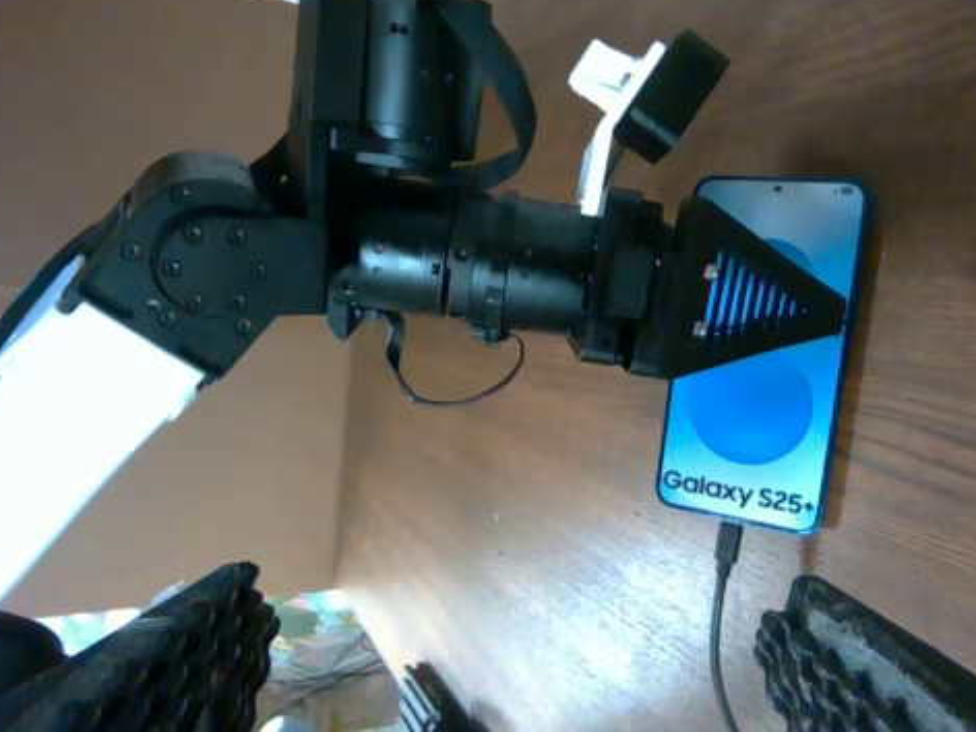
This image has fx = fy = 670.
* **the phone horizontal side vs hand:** right
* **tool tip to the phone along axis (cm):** 20.5
